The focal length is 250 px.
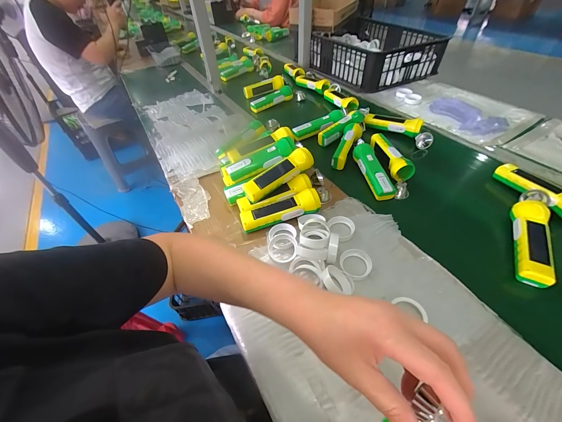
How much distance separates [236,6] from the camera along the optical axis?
2048 mm

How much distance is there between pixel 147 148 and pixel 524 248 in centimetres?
177.4

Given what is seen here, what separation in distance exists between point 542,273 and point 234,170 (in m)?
0.569

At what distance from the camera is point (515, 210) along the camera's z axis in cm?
47.6

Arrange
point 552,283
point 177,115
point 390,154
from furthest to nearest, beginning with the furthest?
point 177,115
point 390,154
point 552,283

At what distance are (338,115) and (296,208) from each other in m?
0.429

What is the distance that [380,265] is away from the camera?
0.435 meters

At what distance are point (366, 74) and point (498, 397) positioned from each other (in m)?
0.966

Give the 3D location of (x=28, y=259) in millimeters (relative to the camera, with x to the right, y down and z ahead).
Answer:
(-203, 39, 199)

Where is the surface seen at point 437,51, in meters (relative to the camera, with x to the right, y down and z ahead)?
(0.620, -0.632, 0.981)

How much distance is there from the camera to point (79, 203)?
3.953ft

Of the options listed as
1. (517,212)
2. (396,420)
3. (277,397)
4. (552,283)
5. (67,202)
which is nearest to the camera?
(396,420)

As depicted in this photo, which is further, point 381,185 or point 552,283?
point 381,185

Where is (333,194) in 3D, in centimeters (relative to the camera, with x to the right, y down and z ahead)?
(12.1, -3.9, 57.0)

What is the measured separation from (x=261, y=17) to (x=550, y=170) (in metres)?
2.224

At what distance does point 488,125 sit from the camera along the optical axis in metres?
0.712

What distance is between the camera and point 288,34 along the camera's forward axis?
5.380ft

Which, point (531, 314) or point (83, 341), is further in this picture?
point (531, 314)

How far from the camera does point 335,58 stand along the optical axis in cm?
103.3

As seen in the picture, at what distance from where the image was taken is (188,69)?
1277 mm

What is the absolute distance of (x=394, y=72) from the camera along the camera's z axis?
94.0 cm

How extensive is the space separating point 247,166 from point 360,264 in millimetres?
313
